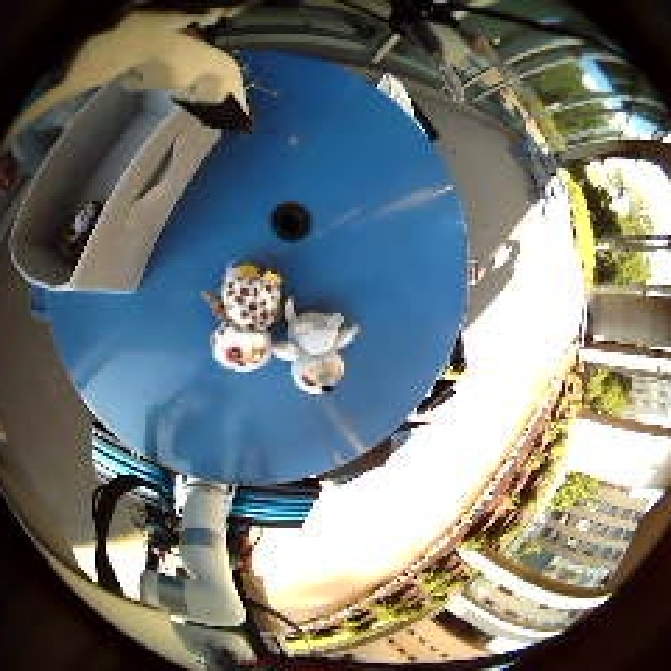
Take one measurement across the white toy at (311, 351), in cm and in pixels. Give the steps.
Actual size ≈ 12.1 cm
Edges: (301, 387), (322, 315)
Size in pixels = √((322 - 301)² + (387 - 315)²) = 75 px
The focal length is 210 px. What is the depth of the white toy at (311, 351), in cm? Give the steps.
Distance = focal length × actual size / size in pixels = 210 × 12.1 / 75 = 33.9 cm
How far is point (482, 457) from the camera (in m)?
2.43
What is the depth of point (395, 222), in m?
0.45
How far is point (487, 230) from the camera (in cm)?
206.5
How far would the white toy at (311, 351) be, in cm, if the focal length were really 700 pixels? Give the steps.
Distance = focal length × actual size / size in pixels = 700 × 12.1 / 75 = 112.9 cm
